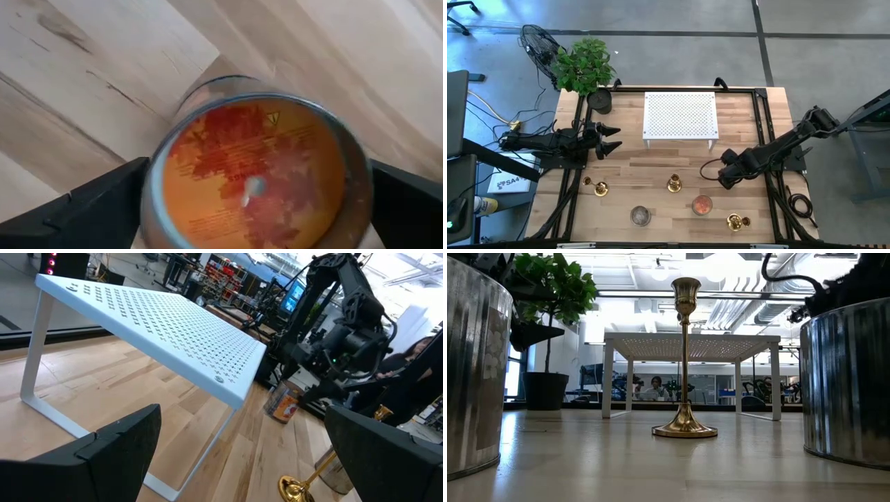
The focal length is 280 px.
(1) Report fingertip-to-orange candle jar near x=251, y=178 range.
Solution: 0.9 centimeters
